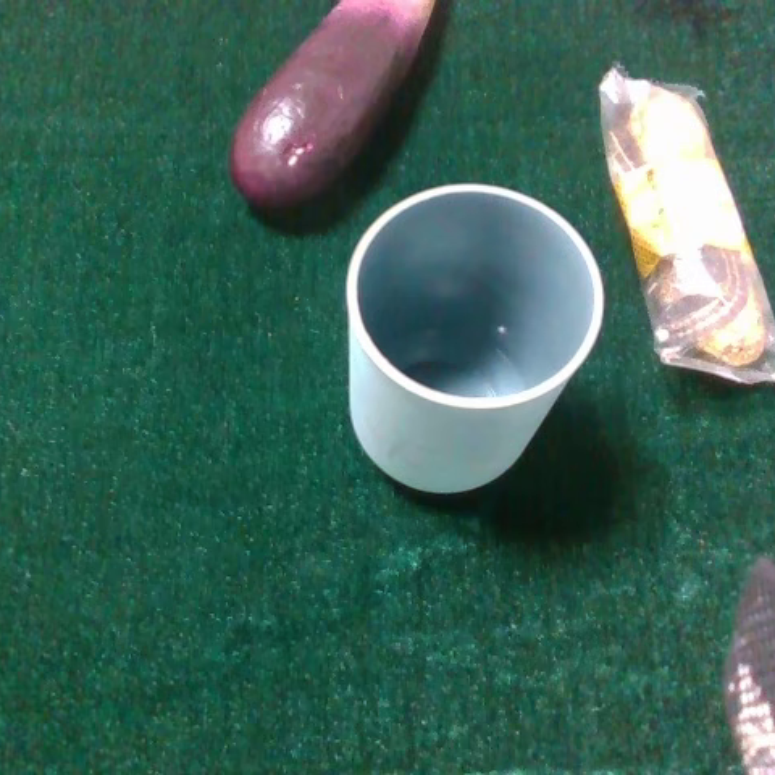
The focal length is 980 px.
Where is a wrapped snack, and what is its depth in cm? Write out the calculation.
Position in the image: (685, 226)
Edge pixels: (632, 246), (739, 214)
Span in pixels = √((739 − 632)² + (246 − 214)²) = 112 px
Actual span ≈ 4.1 cm
Depth = focal length × actual span / span in pixels = 980 × 4.1 / 112 = 35.9 cm
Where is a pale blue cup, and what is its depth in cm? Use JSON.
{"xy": [470, 330], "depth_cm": 36.5}
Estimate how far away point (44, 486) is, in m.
0.37
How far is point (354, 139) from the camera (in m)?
0.40
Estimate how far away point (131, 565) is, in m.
0.36
